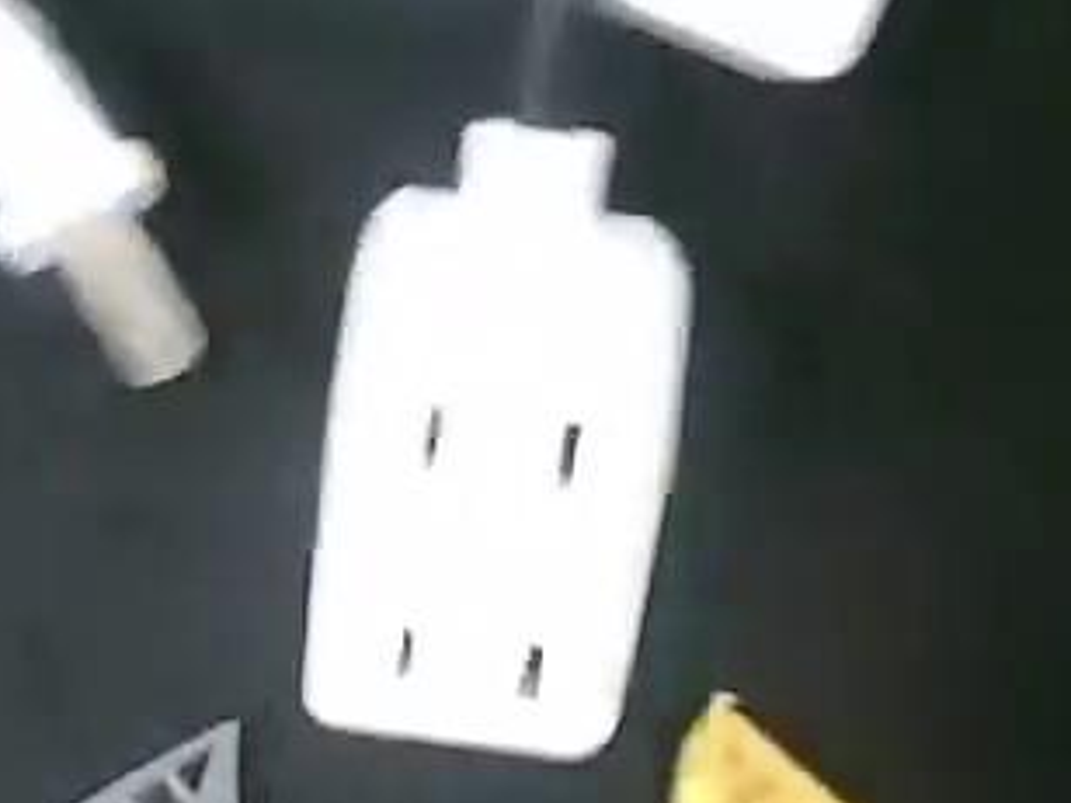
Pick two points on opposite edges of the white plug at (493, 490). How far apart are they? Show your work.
Real size ~ 5.4 cm
Endpoints: (460, 742), (542, 132)
Size in pixels = sqrt((542 - 460)**2 + (742 - 132)**2) = 615 px
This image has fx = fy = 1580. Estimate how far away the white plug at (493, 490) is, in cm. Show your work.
Depth = focal length * real size / size in pixels = 1580 * 5.4 / 615 = 13.9 cm
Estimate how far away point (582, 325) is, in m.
0.133
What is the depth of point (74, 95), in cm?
13.7
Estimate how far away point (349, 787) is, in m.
0.169
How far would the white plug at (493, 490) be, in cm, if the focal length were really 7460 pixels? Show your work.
Depth = focal length * real size / size in pixels = 7460 * 5.4 / 615 = 65.5 cm
